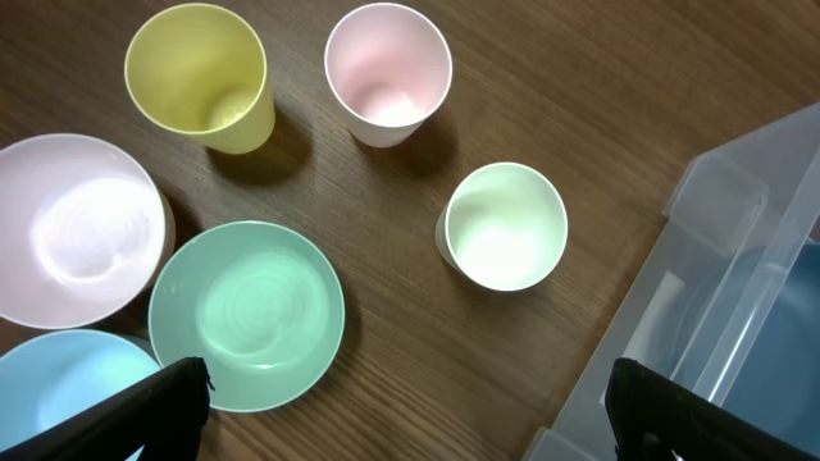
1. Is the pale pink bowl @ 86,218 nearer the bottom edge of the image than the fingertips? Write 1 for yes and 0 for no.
0
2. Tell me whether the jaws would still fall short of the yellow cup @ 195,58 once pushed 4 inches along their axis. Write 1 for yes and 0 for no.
1
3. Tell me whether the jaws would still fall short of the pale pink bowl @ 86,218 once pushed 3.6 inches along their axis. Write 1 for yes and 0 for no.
1
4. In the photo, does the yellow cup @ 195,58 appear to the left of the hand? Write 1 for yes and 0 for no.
1
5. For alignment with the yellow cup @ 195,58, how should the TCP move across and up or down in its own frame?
14.1 centimeters to the left, 5.5 centimeters up
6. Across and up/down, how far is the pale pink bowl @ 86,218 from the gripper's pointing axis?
23.2 centimeters to the left, 4.9 centimeters down
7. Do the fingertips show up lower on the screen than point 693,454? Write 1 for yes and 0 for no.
0
